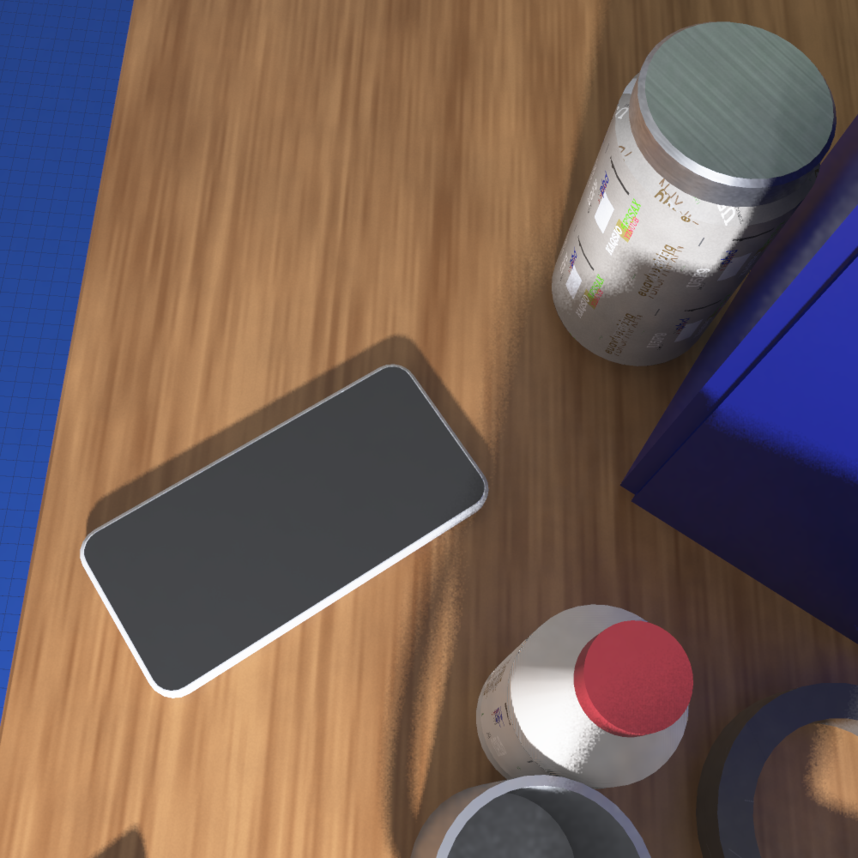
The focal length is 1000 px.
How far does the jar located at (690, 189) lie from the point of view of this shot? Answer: About 33.3cm from the camera.
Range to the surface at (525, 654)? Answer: 30.9cm, roughly.
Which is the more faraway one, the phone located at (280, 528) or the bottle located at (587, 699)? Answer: The phone is deeper.
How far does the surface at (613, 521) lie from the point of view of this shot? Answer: Estimated at 42.7cm.
